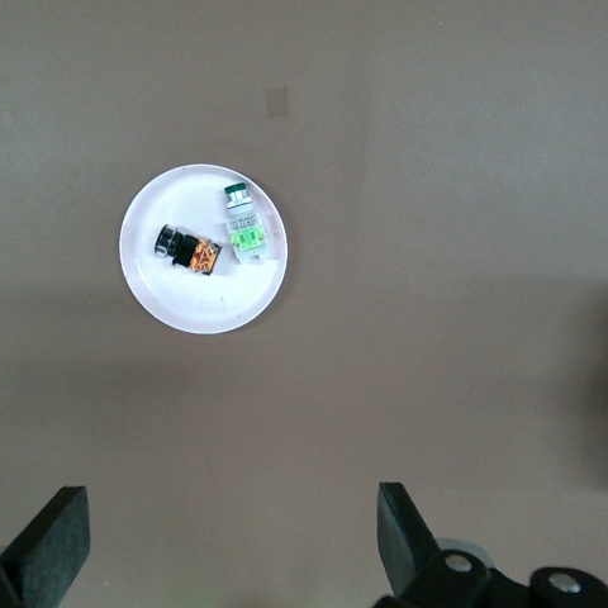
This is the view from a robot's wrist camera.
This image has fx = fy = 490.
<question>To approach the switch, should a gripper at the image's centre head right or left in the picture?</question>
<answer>Left</answer>
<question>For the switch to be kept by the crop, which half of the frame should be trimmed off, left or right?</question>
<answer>Right</answer>
